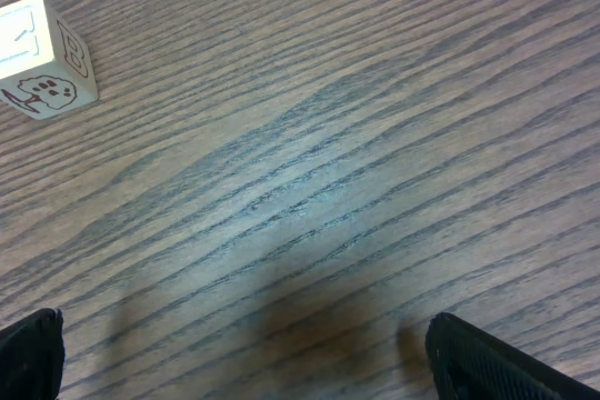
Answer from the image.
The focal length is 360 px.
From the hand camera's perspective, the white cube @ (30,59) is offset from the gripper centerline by 6.3 centimeters up.
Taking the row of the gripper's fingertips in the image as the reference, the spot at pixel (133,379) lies below it.
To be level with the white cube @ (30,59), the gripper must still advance 6.2 centimeters.
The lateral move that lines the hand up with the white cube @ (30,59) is 7.9 centimeters to the left.
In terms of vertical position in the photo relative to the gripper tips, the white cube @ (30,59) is further up.
